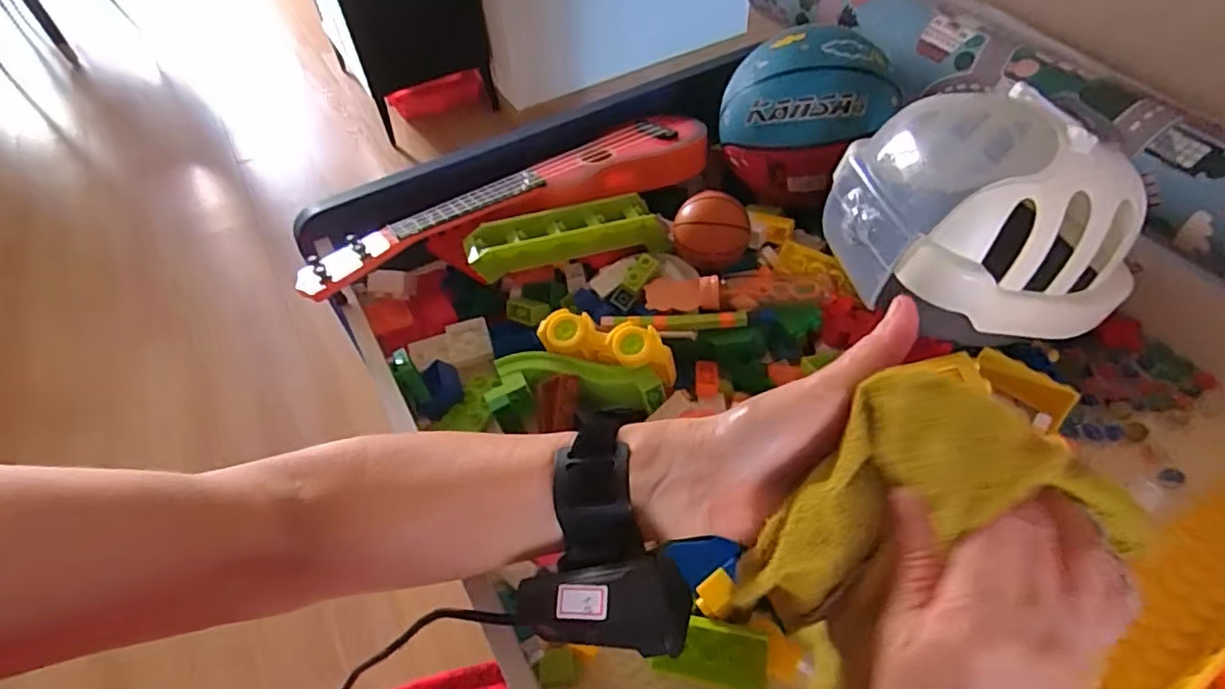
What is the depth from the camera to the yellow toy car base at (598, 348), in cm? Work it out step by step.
Opposite edges: (536, 329), (676, 372)
True size parallel to the image plane ≈ 10.0 cm
Size in pixels = √((676 - 536)² + (372 - 329)²) = 146 px
Focal length ≈ 620 px
Depth = focal length × true size / size in pixels = 620 × 10.0 / 146 = 42.5 cm
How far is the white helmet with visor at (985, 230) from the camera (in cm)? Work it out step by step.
Opposite edges: (823, 213), (1146, 213)
True size parallel to the image plane ≈ 21.4 cm
Size in pixels = 1146 - 823 = 323 px
Depth = focal length × true size / size in pixels = 620 × 21.4 / 323 = 41.1 cm
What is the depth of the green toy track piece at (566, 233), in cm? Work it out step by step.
Opposite edges: (467, 258), (665, 224)
True size parallel to the image plane ≈ 16.1 cm
Size in pixels = √((665 - 467)² + (258 - 224)²) = 201 px
Depth = focal length × true size / size in pixels = 620 × 16.1 / 201 = 49.7 cm
